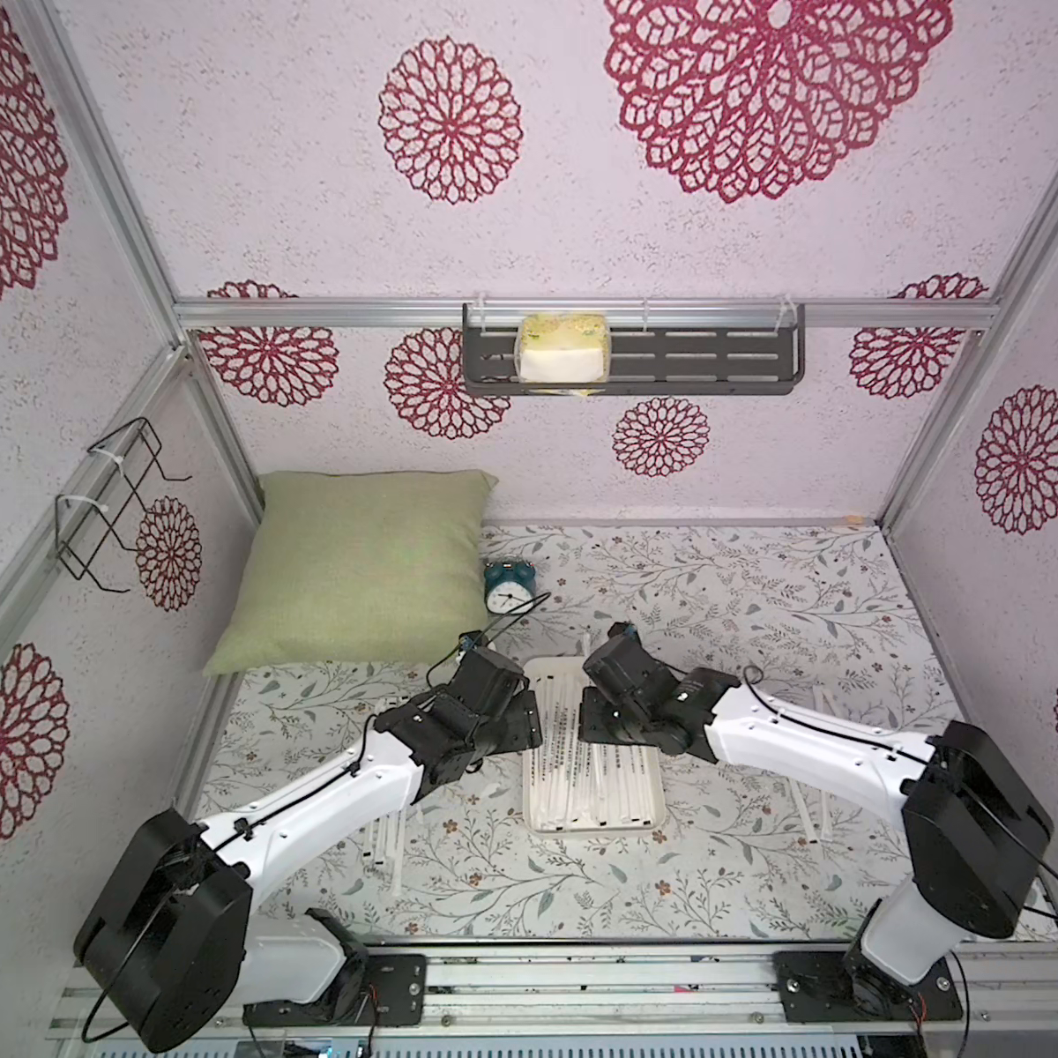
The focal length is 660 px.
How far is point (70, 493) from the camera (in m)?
0.76
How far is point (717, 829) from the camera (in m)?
0.88
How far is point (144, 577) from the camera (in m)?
0.92
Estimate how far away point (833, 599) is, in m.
1.13
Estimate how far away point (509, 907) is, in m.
0.82
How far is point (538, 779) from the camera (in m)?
0.91
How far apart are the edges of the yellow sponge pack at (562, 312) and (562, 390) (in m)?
0.11
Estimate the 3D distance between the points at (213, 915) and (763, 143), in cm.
97.2
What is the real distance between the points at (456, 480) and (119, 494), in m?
0.51
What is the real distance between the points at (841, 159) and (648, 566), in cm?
64.3
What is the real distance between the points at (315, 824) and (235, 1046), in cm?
43.8
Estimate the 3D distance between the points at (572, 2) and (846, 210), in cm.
42.3
